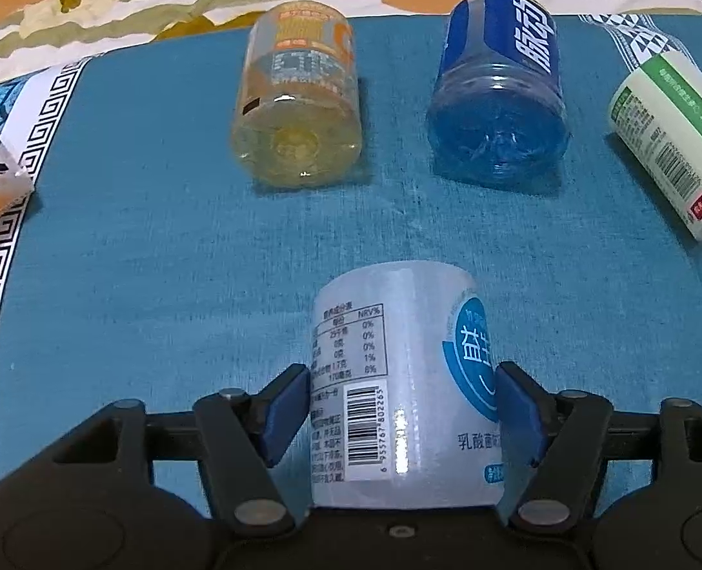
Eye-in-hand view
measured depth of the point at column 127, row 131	26.1 centimetres
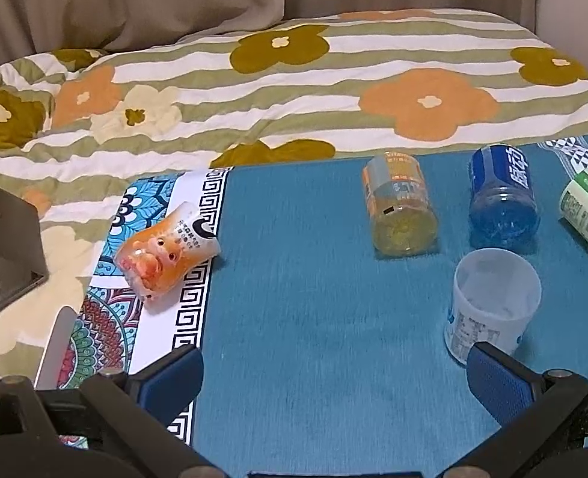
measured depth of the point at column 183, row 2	128.0 centimetres
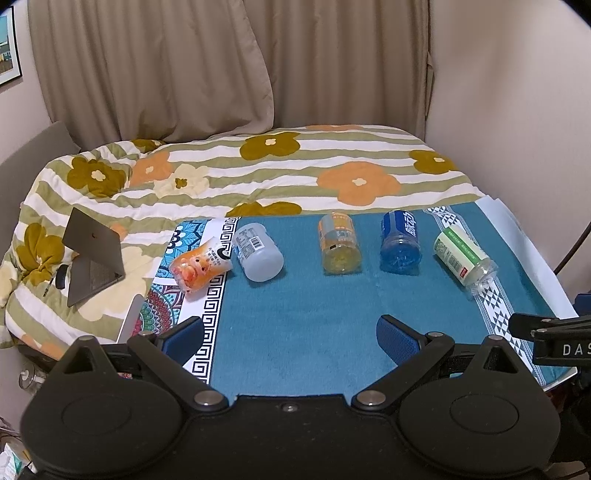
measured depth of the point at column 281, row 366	32.0 centimetres
